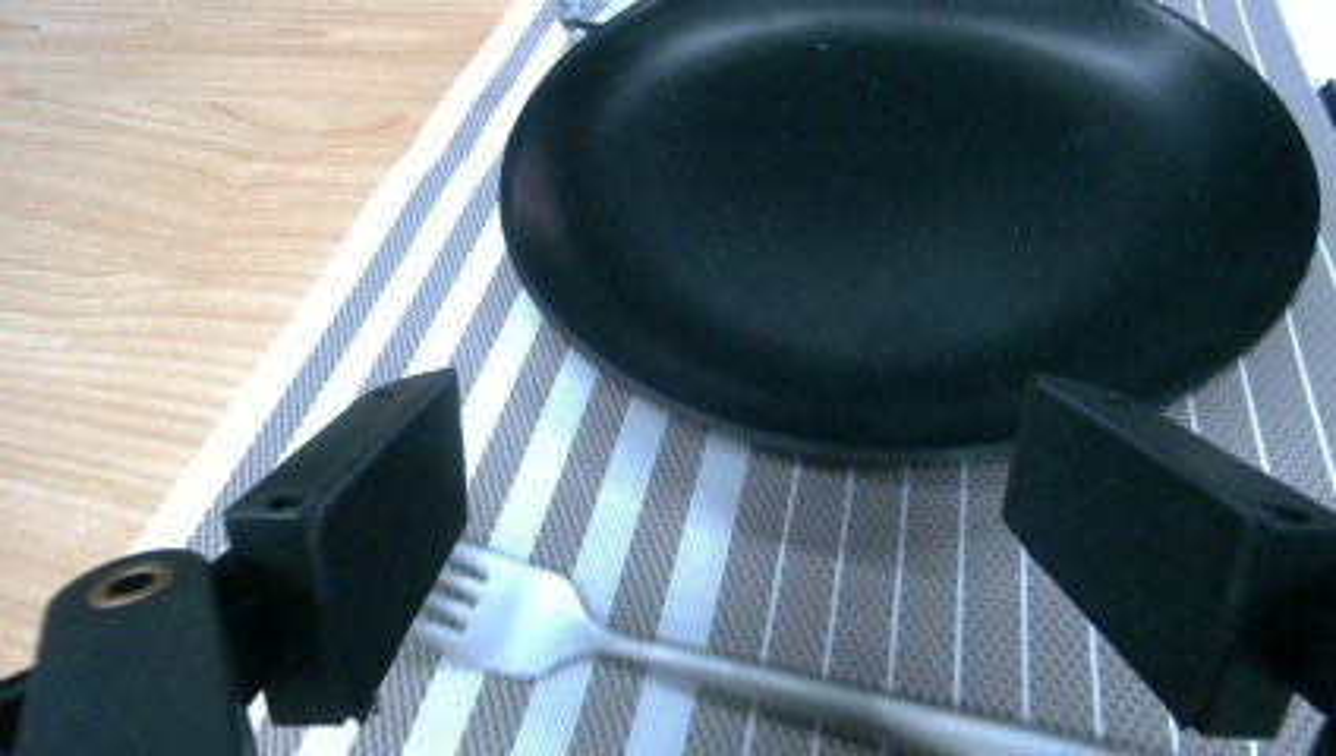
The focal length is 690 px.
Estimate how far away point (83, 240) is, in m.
0.254
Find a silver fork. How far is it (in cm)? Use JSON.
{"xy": [518, 628], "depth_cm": 15.0}
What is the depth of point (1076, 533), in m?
0.084
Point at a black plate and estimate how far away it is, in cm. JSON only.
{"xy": [864, 206], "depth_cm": 21.1}
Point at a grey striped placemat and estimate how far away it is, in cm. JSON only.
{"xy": [836, 571], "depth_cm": 15.2}
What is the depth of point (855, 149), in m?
0.225
